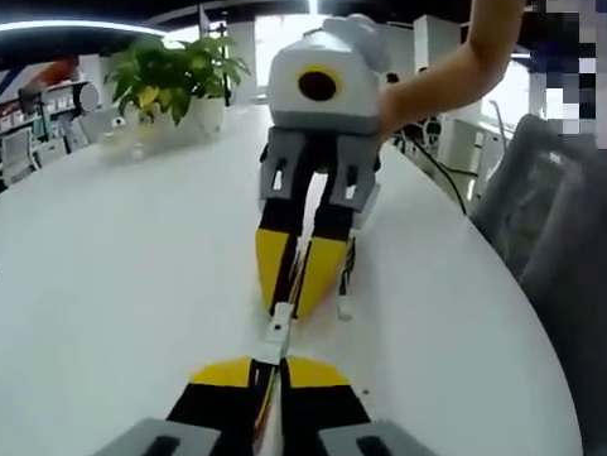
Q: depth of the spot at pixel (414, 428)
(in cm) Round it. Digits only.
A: 10
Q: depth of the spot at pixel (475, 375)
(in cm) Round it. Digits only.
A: 12
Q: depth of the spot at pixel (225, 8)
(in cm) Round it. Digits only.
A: 402
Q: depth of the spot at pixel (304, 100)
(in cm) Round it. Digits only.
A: 16
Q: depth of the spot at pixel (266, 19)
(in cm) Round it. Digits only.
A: 428
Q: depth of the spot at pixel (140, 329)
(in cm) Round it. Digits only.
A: 15
